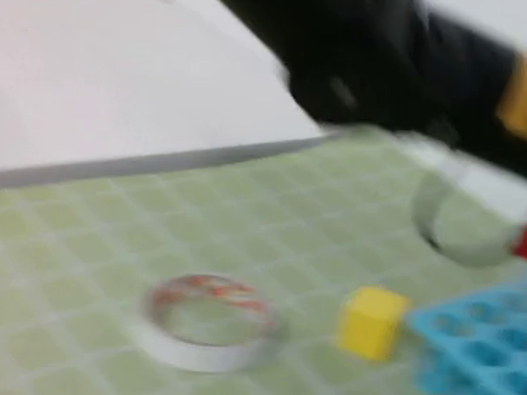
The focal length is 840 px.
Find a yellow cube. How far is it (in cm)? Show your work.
Location: (373, 314)
Endpoints: (358, 353), (383, 289)
Size in pixels = √((383 − 358)² + (353 − 289)²) = 69 px
Real size ≈ 4.9 cm
Distance from the camera = focal length × real size / size in pixels = 840 × 4.9 / 69 = 59.7 cm
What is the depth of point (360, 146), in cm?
93.2
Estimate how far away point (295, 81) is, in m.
0.366
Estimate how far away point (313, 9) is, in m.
0.340
